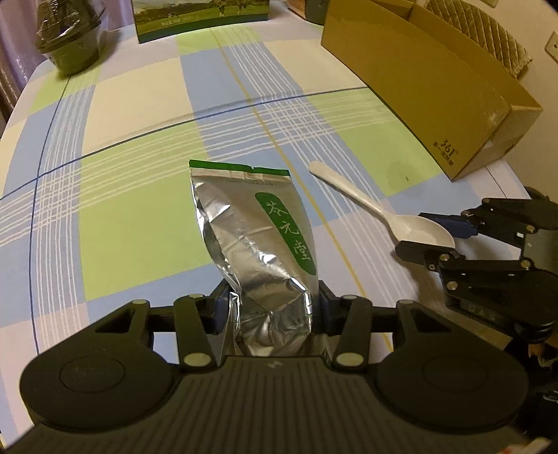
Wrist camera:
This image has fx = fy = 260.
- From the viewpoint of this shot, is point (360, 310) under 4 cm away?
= no
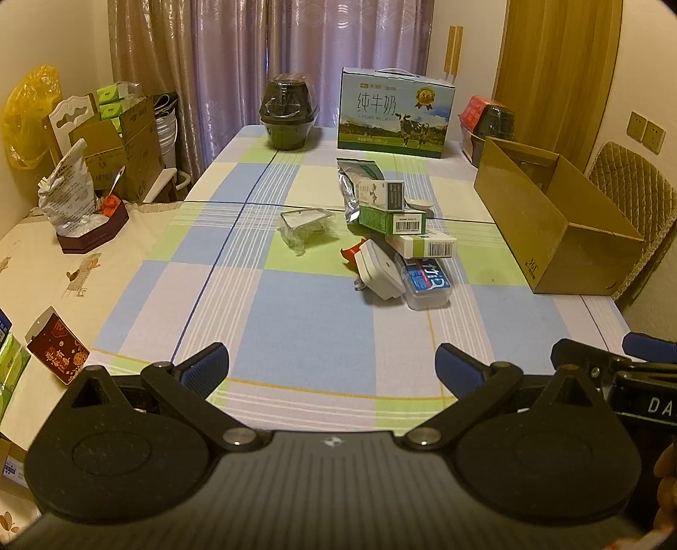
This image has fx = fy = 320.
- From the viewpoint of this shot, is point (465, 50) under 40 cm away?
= no
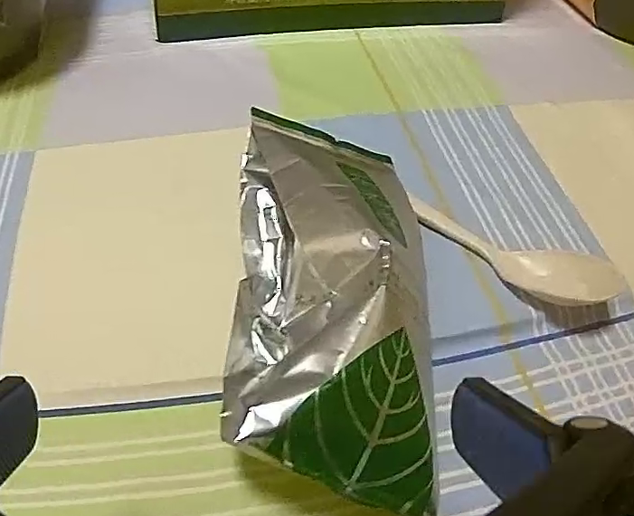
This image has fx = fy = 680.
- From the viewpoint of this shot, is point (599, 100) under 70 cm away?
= yes
